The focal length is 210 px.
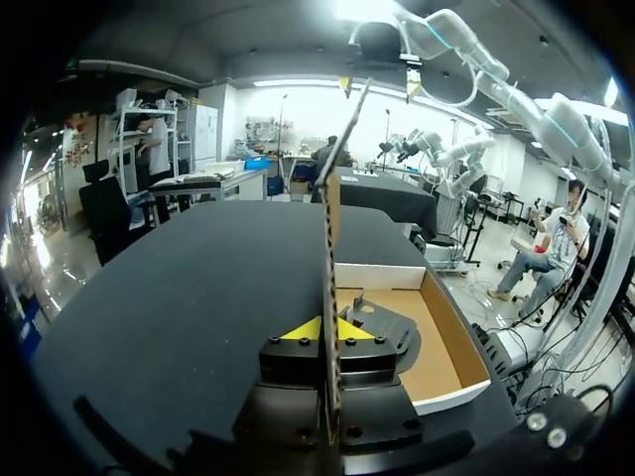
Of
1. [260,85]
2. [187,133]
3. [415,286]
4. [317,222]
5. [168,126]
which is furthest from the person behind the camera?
[260,85]

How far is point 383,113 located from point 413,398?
4.807 m

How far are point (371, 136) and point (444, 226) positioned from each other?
3132mm

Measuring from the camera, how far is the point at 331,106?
3.782m

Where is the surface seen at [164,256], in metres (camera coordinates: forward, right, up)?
(0.334, -0.334, -0.023)

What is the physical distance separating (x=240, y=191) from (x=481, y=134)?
355.8cm

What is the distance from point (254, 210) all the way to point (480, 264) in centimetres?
245.3

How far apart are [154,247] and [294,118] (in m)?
4.577

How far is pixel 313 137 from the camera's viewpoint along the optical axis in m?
4.152

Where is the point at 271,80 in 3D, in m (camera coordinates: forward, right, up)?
(3.262, -1.164, 3.452)

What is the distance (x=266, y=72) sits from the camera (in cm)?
311.2

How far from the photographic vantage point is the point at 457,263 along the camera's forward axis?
5.536 ft

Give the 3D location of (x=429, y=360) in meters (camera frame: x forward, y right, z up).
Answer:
(0.188, 0.114, -0.129)

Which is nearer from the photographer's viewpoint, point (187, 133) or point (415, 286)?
point (415, 286)

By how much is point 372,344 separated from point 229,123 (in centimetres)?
501.5

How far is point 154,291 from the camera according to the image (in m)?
0.244

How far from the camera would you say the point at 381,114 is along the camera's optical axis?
375.3 centimetres

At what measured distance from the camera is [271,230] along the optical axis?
1.581 feet

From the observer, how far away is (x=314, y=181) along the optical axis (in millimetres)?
4085

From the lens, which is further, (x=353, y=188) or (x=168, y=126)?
(x=168, y=126)

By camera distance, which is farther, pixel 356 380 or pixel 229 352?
pixel 229 352

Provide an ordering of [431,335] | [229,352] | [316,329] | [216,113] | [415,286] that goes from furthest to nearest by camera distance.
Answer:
[216,113], [415,286], [431,335], [229,352], [316,329]

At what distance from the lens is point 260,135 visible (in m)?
4.142
